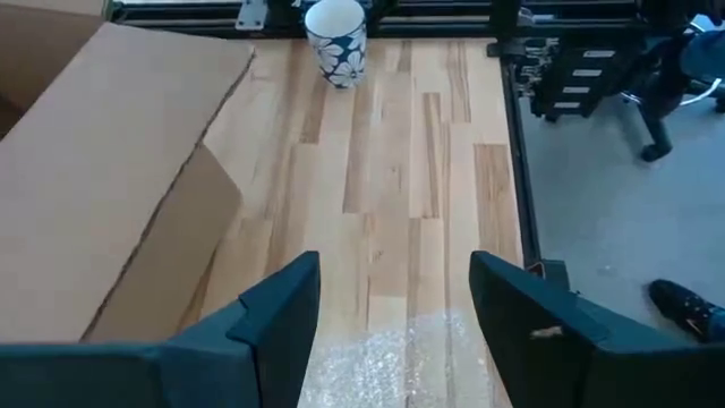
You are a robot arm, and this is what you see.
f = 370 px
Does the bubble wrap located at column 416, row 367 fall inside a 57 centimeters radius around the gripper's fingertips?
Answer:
Yes
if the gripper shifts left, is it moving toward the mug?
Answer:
Yes
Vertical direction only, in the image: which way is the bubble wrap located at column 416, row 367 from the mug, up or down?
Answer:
Down
